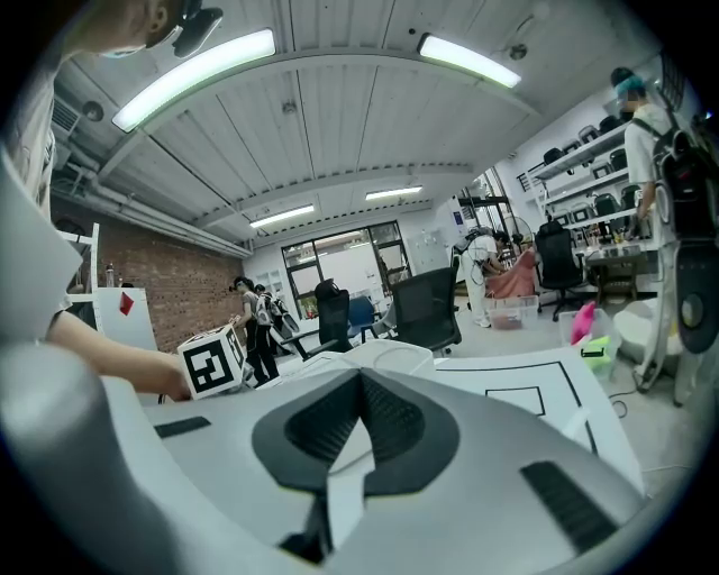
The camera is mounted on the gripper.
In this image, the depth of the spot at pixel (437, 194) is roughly 4023 mm.
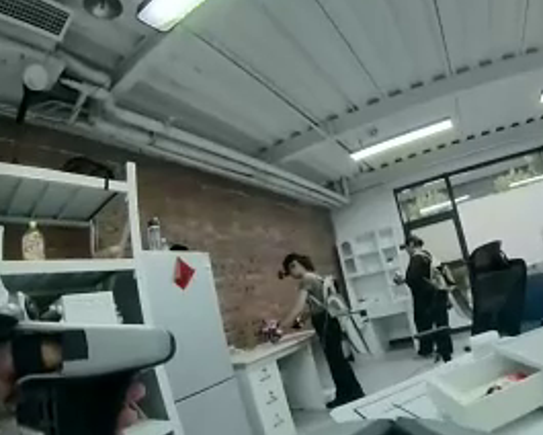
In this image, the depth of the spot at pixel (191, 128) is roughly 3243 mm.
